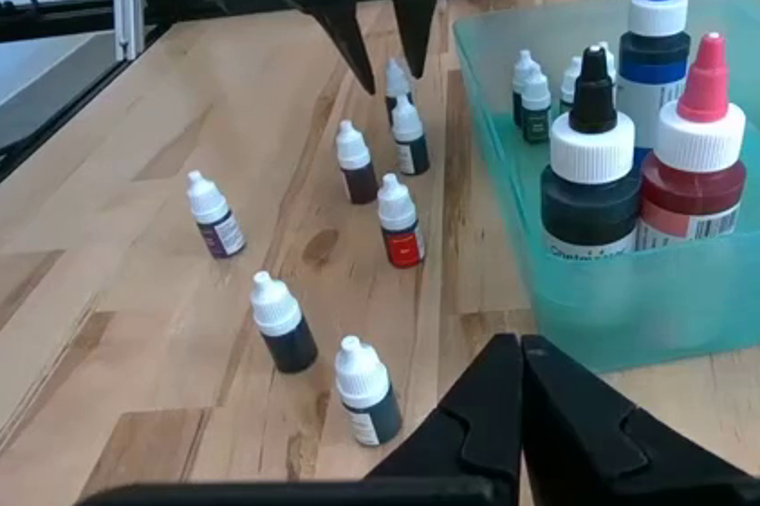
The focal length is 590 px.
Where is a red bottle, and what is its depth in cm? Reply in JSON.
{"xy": [694, 167], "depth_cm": 19.3}
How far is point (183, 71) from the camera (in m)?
0.54
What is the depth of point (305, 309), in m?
0.28
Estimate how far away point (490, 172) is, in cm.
35.3
